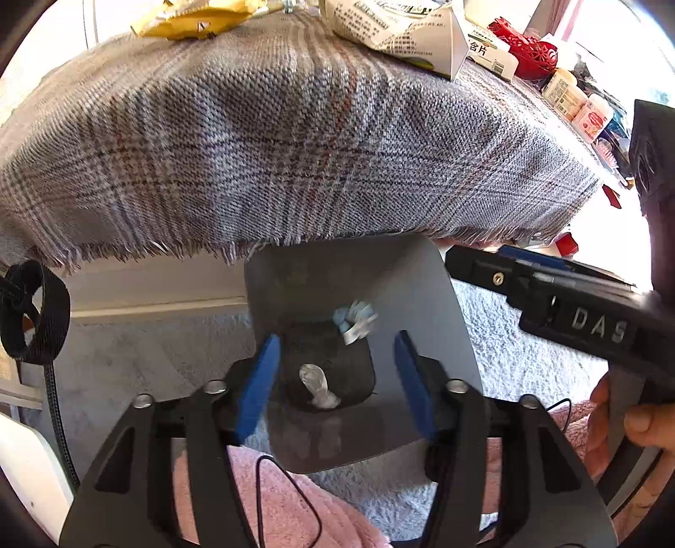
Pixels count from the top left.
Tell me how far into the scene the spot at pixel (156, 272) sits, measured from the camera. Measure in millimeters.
280 millimeters
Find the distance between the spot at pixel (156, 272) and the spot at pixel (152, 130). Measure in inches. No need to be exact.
10 inches
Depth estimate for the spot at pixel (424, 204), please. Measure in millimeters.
203 millimeters
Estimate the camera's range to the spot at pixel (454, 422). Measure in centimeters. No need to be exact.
6 centimeters
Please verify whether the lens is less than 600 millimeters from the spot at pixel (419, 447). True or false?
true
